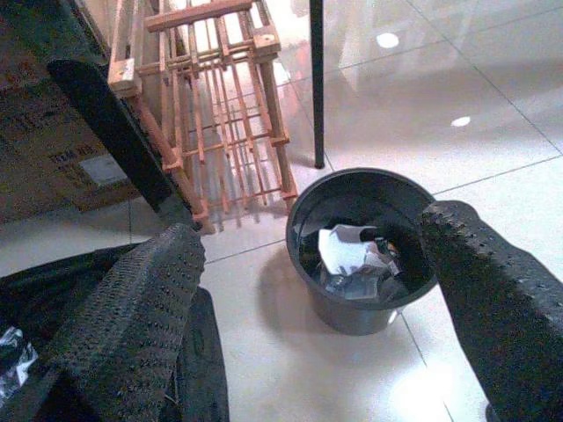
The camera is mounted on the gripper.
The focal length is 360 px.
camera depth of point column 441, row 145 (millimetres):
893
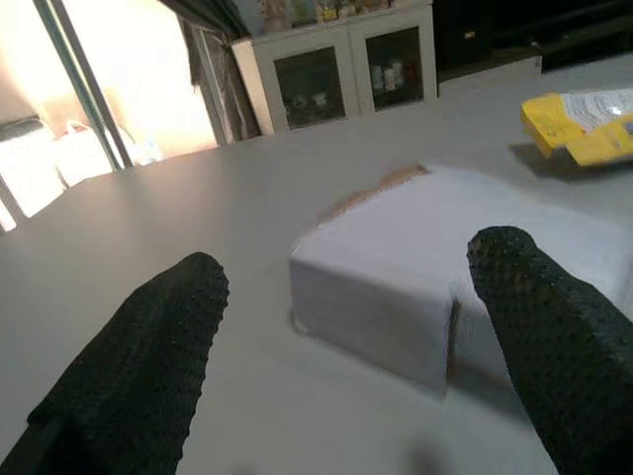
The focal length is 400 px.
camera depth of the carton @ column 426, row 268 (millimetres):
168
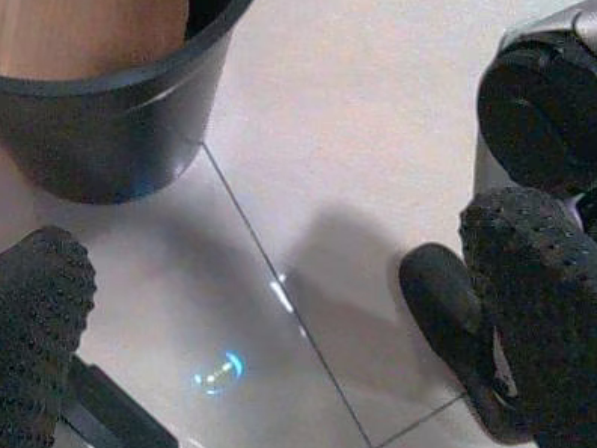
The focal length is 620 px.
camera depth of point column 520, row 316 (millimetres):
86
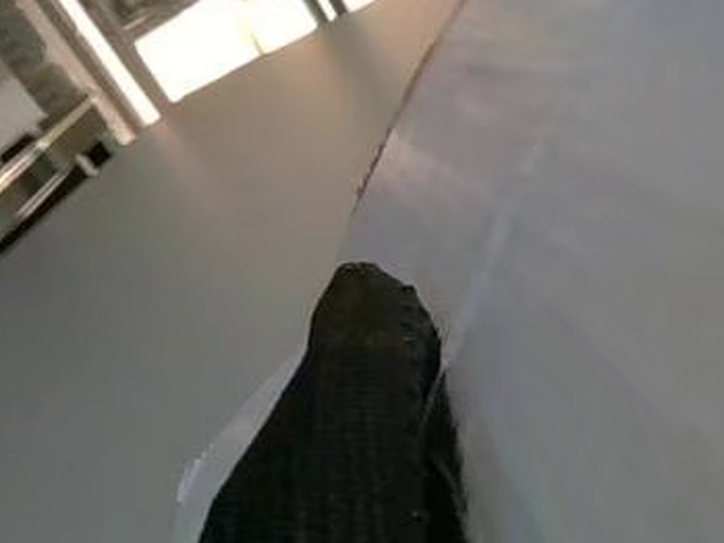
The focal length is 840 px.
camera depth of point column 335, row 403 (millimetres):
68
